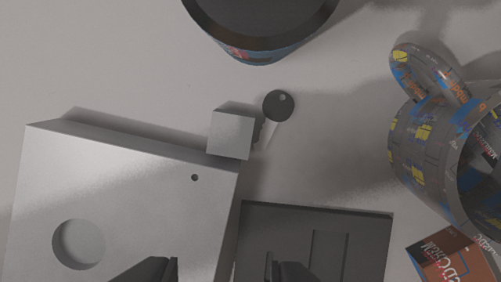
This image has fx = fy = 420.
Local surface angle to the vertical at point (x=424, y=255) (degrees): 0
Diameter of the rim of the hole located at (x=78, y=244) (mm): 30
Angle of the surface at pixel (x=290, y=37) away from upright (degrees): 45
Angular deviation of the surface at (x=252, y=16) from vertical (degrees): 90
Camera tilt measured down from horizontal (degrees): 82
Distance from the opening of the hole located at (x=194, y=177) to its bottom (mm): 5
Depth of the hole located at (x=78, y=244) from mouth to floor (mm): 9
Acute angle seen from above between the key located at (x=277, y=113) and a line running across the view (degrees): 65
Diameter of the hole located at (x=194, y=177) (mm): 4
